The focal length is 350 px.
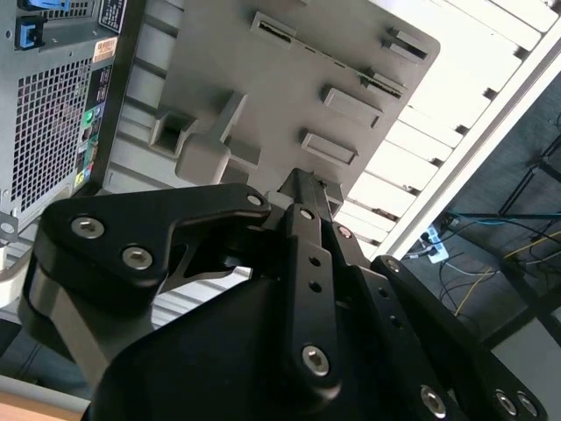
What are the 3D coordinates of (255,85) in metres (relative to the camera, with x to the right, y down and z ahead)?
(-0.022, -0.115, 0.326)

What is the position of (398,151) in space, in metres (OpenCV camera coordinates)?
(0.125, -0.059, 0.363)

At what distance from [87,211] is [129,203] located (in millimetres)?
11

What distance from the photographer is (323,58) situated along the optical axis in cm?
31.1

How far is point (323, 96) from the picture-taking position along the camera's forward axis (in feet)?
1.077

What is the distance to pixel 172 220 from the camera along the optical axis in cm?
9.0

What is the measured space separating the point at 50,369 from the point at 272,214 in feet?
7.374

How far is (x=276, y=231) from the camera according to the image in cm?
11.6

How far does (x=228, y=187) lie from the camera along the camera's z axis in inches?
4.59

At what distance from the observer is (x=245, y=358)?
0.222 ft

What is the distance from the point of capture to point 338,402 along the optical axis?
0.066m

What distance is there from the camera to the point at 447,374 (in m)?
0.093

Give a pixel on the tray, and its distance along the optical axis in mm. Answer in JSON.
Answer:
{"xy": [263, 79], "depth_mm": 323}

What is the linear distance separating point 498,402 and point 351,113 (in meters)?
0.283

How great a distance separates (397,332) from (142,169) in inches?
14.13

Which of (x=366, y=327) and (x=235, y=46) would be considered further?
(x=235, y=46)

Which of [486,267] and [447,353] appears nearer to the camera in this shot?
[447,353]

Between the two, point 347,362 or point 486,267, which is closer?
point 347,362
